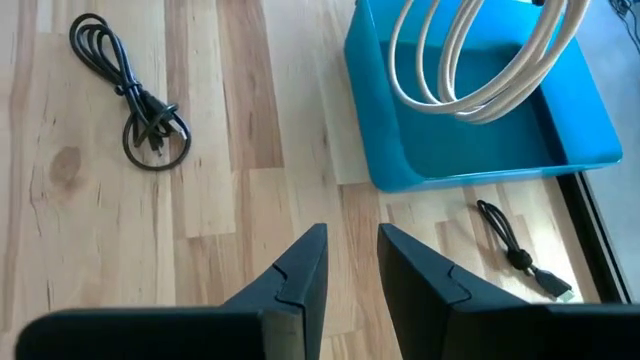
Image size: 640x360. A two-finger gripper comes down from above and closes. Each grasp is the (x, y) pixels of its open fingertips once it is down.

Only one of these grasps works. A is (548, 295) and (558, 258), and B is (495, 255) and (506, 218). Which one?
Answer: B

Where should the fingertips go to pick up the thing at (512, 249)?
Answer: [[507, 272], [521, 244]]

